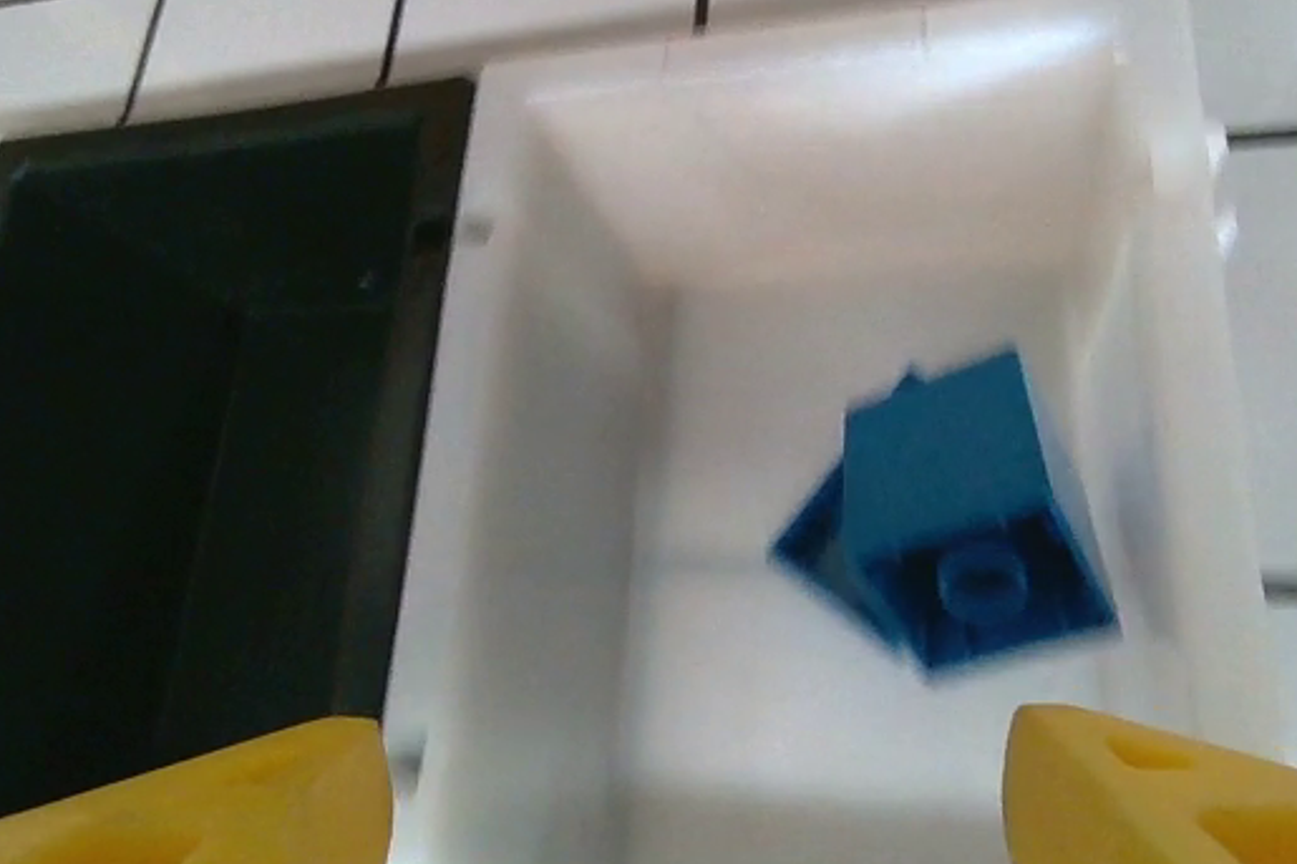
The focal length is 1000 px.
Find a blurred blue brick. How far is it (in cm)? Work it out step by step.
Position in the image: (960, 515)
Endpoints: (925, 379), (995, 650)
Size in the image = √((995 - 925)² + (650 - 379)²) = 280 px
Real size ≈ 4.7 cm
Depth = focal length × real size / size in the image = 1000 × 4.7 / 280 = 16.8 cm
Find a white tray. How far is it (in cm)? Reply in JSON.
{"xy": [547, 542], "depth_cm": 18.3}
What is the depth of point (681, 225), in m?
0.213
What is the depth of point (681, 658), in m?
0.216
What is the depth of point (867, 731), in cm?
20.1
